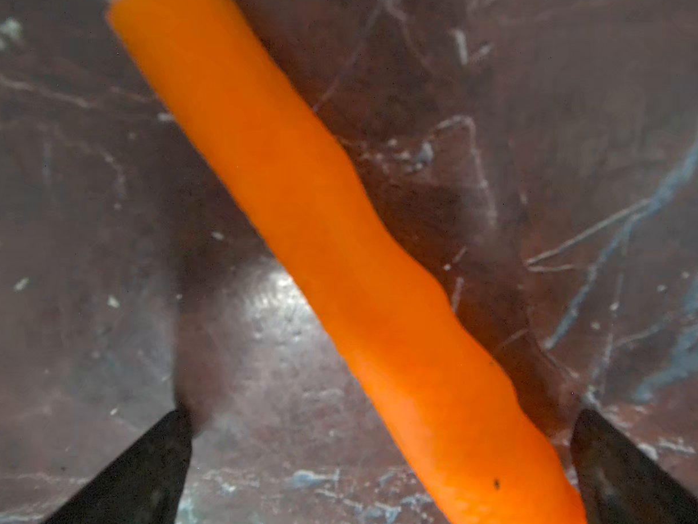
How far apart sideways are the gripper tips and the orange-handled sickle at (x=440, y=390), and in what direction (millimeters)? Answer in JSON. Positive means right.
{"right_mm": 10}
